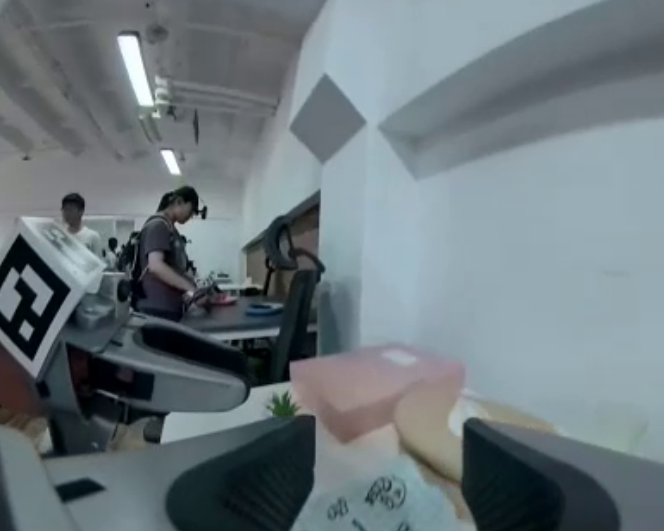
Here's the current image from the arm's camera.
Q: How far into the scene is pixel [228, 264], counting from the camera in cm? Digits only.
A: 546.5
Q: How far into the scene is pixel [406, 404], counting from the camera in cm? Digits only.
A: 31.1
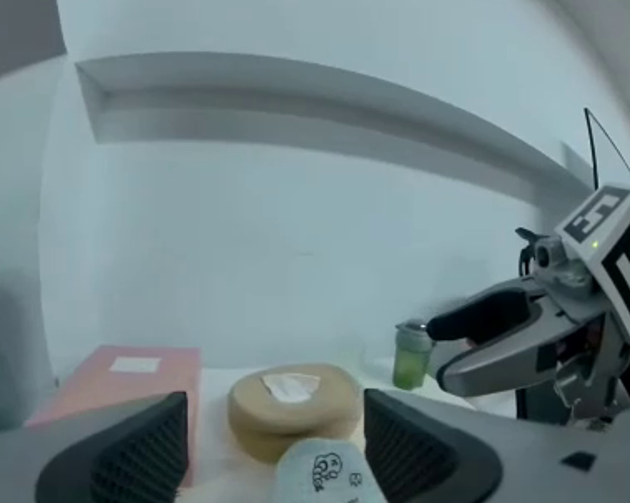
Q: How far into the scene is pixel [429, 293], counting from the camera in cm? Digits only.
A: 79.4
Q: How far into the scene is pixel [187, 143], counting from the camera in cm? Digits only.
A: 56.0
